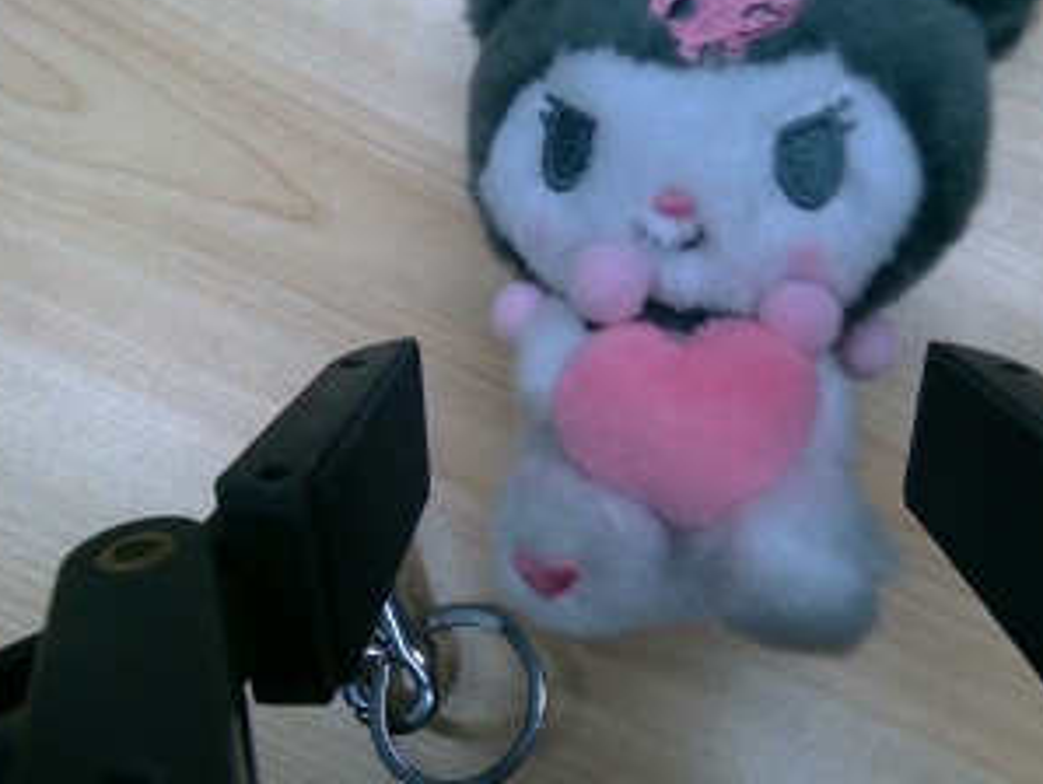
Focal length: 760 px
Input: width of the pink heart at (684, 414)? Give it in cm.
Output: 2.8
